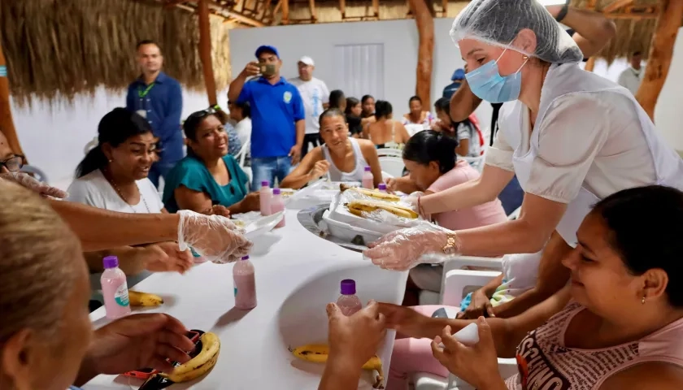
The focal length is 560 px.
| the plastic bottle @ (115, 289) width estimate | 0.05 meters |
| the banana @ (380, 205) max extent | 0.20 meters |
| the banana @ (380, 205) compared to the plastic bottle @ (115, 289), nearer | The plastic bottle |
| distance camera to the blue face mask | 1.33 meters |
| distance from camera to the clear plastic glove @ (409, 248) | 1.23 meters |
